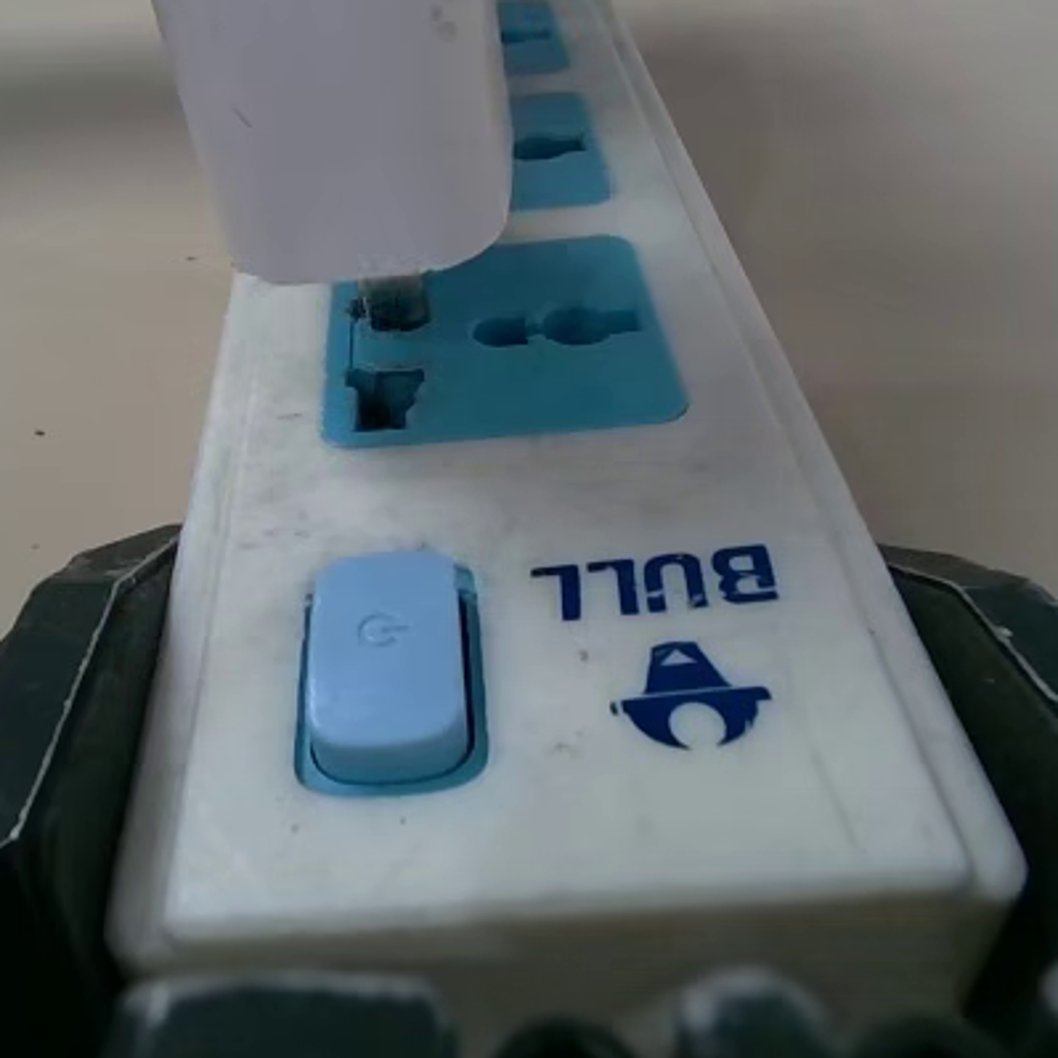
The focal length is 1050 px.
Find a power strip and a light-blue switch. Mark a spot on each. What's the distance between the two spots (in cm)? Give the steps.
Power strip: at (650, 831), depth ≈ 6.2 cm
Light-blue switch: at (385, 717), depth ≈ 6.7 cm
Difference in the image plane ≈ 1.7 cm
Depth difference = 6.7 − 6.2 = 0.5 cm
Total distance = √(difference in the image plane² + depth difference²) = √(1.7² + 0.5²) = 1.8 cm
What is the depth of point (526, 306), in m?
0.101
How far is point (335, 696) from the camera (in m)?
0.068
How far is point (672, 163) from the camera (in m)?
0.126
